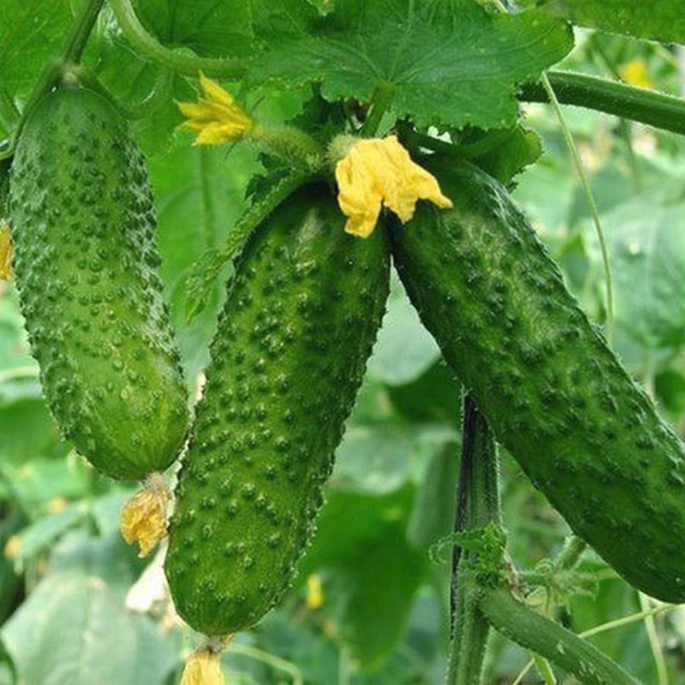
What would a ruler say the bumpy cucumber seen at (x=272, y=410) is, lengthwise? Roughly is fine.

It comes to about 4 in.

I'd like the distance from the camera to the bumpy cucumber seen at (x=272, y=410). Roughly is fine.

That's 22 in.

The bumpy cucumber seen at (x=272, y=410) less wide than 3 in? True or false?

true

